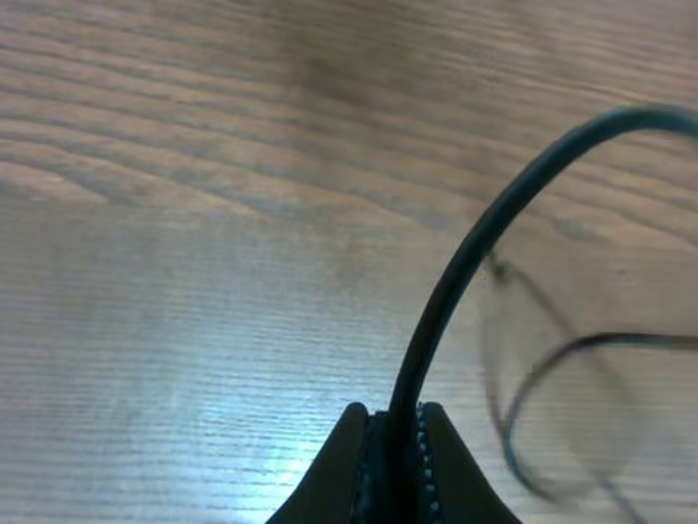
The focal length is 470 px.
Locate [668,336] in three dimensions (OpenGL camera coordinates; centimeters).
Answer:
(20.2, -4.8, -27.9)

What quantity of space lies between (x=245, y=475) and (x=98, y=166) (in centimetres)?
17.7

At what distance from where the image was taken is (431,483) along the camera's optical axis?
6.6 cm

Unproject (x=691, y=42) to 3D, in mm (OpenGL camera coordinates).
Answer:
(213, 136, -271)

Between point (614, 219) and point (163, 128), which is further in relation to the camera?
point (614, 219)

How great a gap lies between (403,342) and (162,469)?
143mm

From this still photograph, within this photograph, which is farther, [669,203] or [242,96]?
[669,203]

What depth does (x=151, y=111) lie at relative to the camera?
0.248 metres

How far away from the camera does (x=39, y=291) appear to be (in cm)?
24.7

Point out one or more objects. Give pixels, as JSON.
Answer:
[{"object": "smooth black cable", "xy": [454, 297]}]

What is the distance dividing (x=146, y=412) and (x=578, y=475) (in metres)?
0.253

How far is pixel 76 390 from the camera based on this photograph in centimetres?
25.1

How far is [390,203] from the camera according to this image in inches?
10.24

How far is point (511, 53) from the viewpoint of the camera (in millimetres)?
262

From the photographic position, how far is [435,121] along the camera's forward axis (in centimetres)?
26.0

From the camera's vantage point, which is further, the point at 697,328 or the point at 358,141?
the point at 697,328

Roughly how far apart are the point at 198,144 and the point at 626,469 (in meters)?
0.318

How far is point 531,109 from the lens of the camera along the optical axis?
26.4 centimetres
